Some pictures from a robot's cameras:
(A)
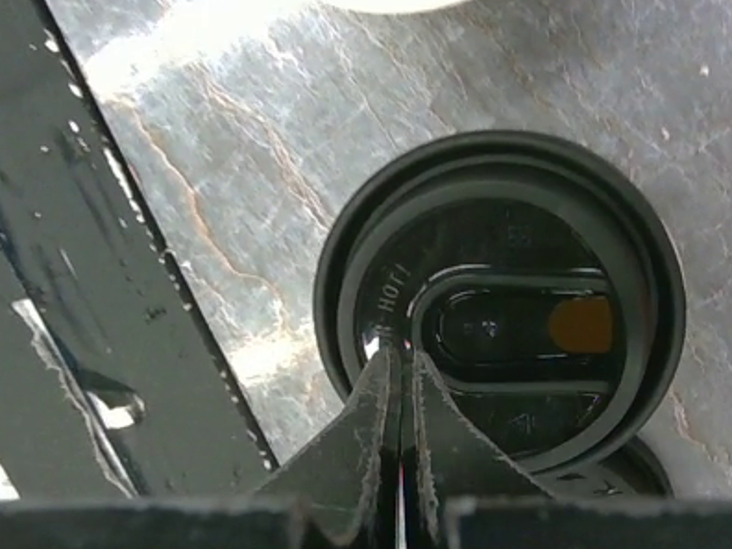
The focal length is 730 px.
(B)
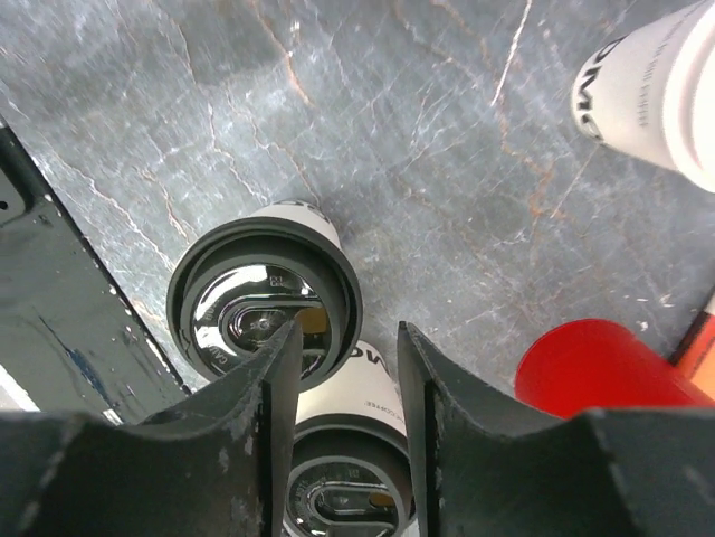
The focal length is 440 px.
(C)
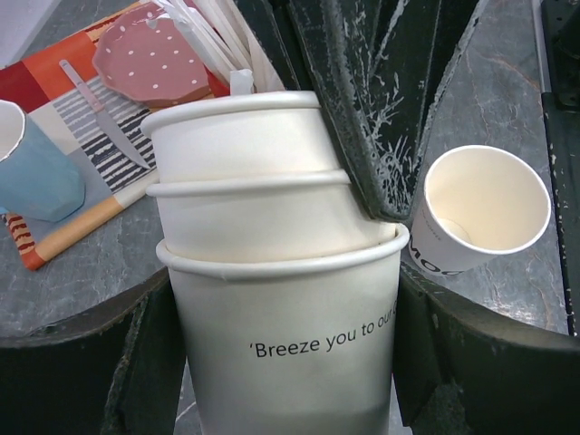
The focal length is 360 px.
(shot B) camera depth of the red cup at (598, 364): 288 millimeters
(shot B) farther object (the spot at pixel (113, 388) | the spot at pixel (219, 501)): the spot at pixel (113, 388)
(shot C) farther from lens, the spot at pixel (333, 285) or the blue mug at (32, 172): the blue mug at (32, 172)
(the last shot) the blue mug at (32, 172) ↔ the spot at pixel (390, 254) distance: 344 millimeters
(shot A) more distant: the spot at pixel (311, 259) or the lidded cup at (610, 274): the spot at pixel (311, 259)
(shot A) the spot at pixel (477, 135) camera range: 159 millimeters
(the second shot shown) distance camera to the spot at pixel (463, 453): 61 millimeters
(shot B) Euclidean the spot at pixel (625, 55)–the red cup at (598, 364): 186 millimeters
